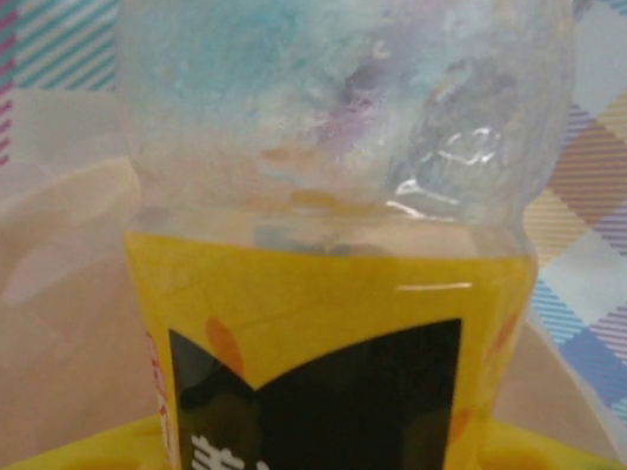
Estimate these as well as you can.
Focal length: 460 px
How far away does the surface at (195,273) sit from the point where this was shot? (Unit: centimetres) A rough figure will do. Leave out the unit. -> 6
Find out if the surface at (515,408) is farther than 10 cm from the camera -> Yep.
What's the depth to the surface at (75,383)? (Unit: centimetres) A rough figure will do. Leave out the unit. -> 24
